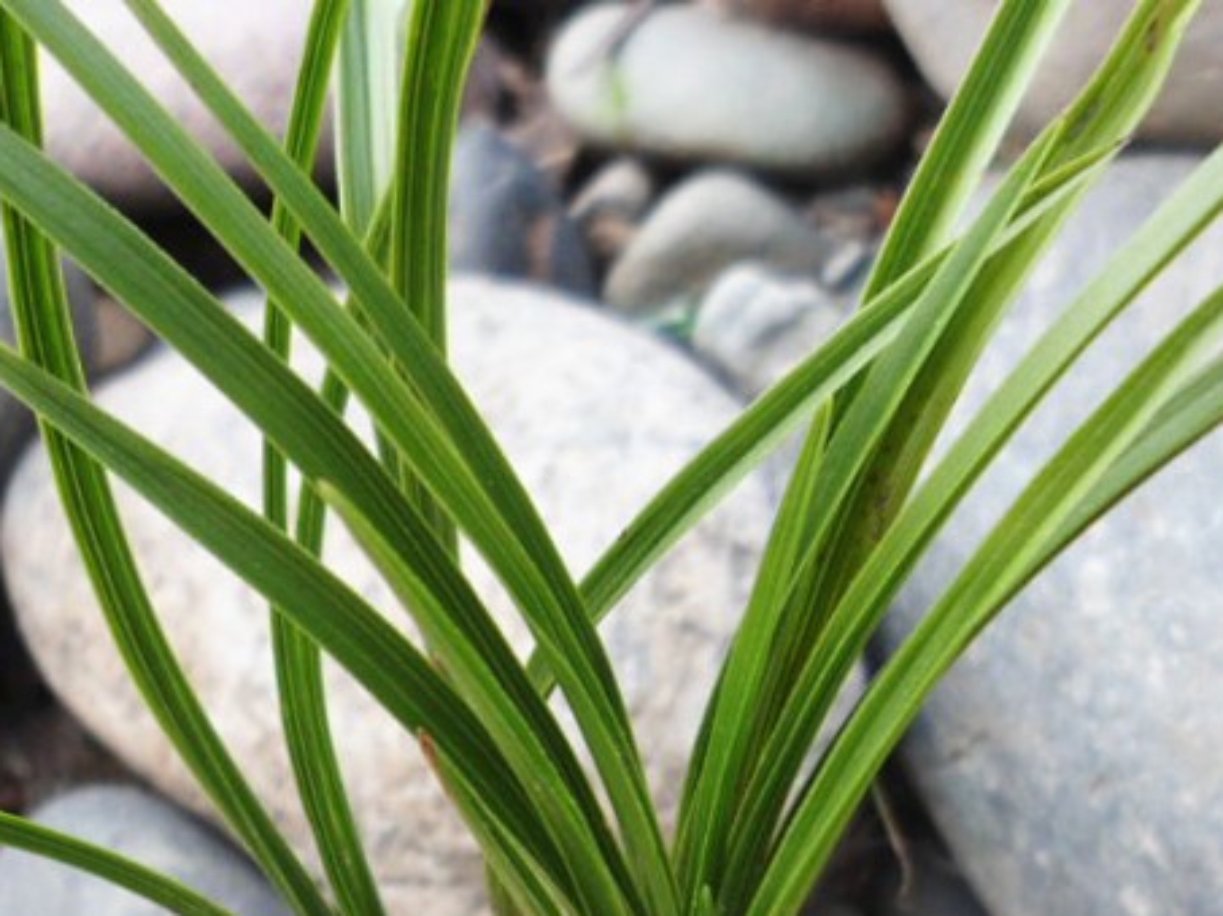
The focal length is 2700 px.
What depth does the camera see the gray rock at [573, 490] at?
16.3 inches
